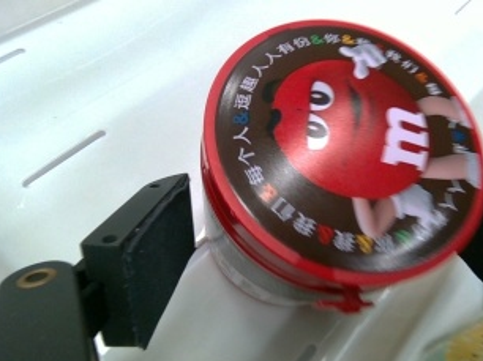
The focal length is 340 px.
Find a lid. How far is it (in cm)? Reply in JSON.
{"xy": [343, 133], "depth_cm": 7.3}
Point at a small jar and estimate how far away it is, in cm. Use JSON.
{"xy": [335, 166], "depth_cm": 7.0}
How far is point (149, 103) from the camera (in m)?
0.155
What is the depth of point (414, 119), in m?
0.077
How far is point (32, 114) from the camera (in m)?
0.144
